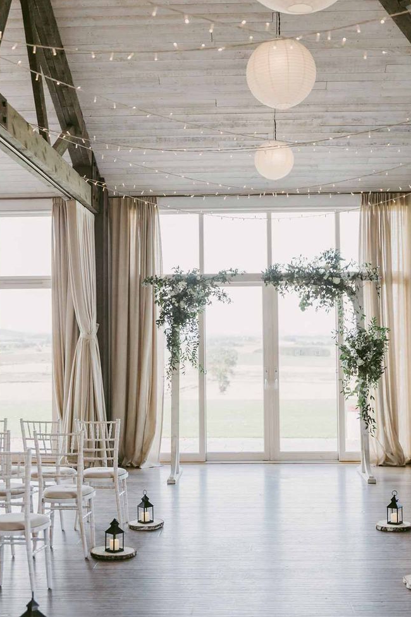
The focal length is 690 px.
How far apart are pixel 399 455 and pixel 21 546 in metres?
5.01

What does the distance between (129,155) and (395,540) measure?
5320 millimetres

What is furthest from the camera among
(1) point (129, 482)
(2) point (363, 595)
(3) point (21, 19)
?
(1) point (129, 482)

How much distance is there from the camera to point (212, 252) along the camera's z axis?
934 cm

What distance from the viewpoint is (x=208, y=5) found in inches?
253

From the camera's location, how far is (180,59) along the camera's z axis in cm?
706

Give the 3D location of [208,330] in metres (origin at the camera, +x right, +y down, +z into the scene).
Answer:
(0.04, 0.30, 9.36)

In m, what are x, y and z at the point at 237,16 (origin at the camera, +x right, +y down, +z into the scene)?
(0.30, -2.75, 6.48)

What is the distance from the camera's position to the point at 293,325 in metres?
9.27

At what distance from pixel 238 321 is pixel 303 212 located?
1.72 metres

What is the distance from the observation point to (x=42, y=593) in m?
4.48

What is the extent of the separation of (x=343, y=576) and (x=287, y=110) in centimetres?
501

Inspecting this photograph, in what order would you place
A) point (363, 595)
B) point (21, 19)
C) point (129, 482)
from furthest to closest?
point (129, 482) > point (21, 19) > point (363, 595)

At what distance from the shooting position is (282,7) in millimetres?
3019

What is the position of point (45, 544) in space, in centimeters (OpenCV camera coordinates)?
(-106, 156, 458)

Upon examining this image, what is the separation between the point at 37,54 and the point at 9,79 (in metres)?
0.62

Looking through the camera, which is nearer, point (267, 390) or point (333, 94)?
point (333, 94)

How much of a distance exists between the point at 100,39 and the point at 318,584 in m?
5.34

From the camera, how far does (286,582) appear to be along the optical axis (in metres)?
4.64

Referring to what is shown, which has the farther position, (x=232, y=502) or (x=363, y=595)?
(x=232, y=502)

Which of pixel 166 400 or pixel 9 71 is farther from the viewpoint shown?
pixel 166 400

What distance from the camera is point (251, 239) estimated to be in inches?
367

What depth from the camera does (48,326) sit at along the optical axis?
9.39 m
